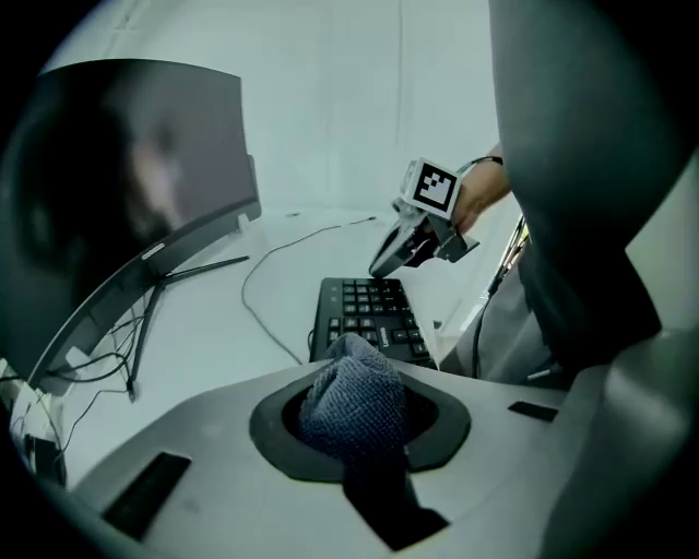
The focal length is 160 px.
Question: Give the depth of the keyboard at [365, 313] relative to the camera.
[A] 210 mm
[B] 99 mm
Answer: A

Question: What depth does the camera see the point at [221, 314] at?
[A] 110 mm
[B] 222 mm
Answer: B

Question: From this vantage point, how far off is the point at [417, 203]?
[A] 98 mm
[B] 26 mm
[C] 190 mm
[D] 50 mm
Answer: C

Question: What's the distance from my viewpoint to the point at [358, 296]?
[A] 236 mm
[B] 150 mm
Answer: A

